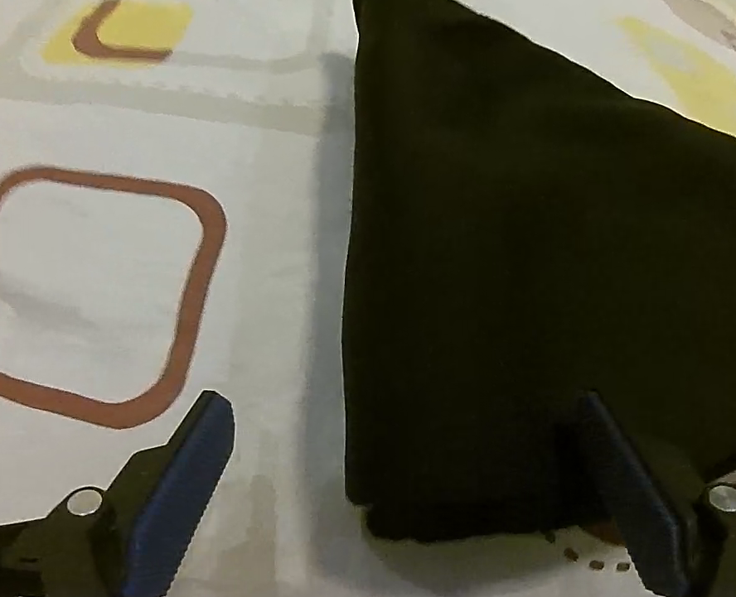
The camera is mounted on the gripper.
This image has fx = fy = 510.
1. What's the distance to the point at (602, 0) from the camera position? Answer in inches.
17.0 inches
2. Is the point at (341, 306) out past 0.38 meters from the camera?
no
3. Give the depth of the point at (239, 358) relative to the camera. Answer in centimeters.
15.8 centimeters
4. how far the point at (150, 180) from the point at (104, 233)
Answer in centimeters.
3.0 centimeters
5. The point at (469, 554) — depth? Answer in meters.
0.138 meters
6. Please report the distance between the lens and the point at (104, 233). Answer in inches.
6.7 inches
